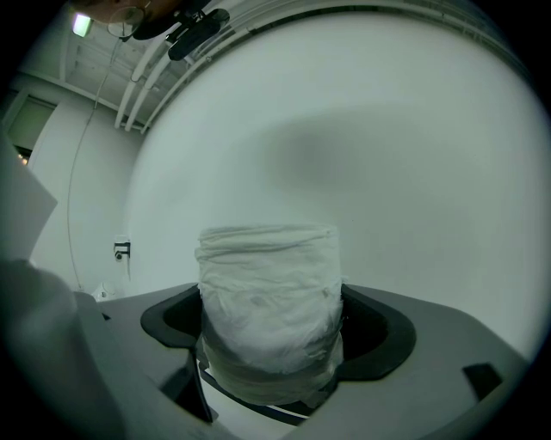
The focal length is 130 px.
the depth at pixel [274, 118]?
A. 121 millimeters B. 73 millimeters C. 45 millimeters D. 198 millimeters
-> D
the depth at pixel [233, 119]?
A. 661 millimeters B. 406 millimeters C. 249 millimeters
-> C
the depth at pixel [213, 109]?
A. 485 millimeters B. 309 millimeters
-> B
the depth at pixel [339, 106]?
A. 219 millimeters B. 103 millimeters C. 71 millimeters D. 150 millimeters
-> D
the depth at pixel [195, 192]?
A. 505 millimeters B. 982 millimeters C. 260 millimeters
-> C
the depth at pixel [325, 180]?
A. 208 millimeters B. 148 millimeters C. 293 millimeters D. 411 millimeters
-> B
